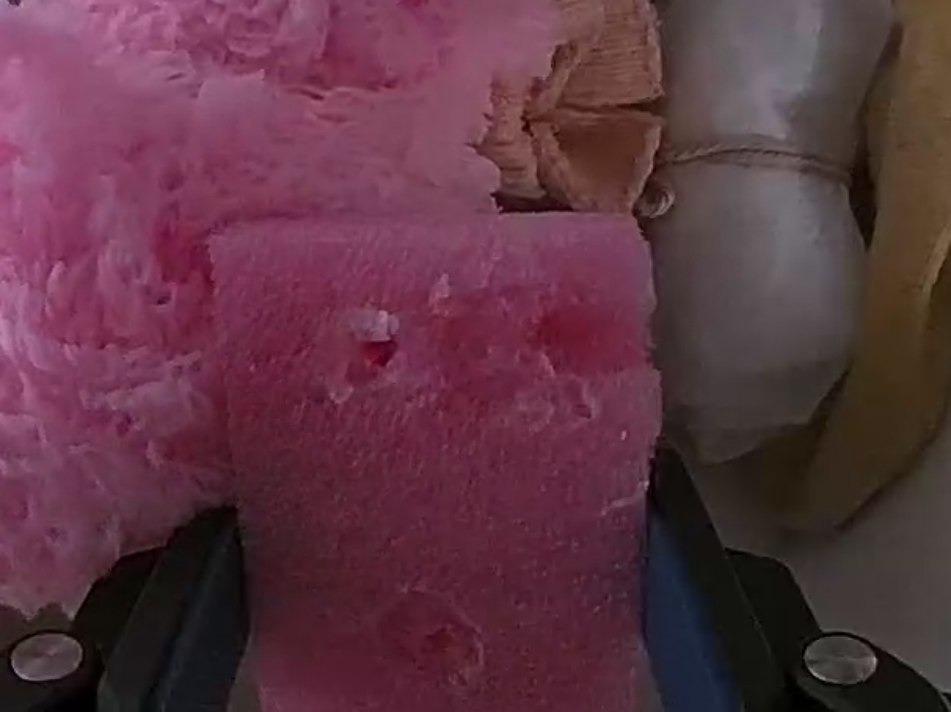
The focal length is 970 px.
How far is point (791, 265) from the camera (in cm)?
18.9
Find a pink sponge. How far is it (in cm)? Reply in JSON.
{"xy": [440, 402], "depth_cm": 9.9}
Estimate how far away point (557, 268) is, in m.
0.102
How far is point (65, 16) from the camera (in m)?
0.117
